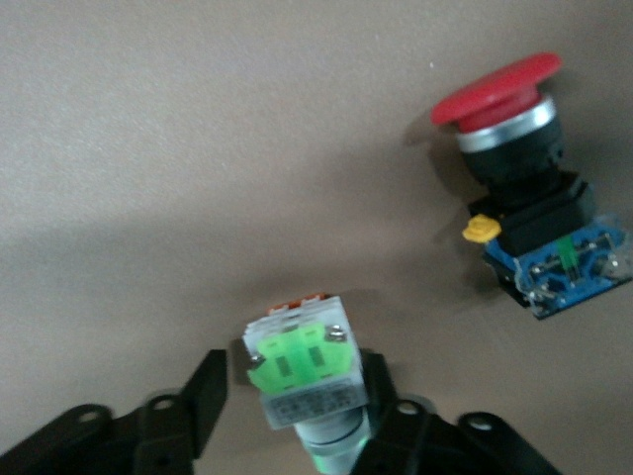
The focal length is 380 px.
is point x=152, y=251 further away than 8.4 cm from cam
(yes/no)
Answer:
yes
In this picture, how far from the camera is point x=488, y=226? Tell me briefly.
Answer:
Around 12.2 cm.
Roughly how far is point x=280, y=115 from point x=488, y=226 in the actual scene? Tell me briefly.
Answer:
The distance is about 8.1 cm.
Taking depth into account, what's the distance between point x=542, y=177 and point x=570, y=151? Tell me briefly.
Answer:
My estimate is 3.7 cm.
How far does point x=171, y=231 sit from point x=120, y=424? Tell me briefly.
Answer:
6.8 cm
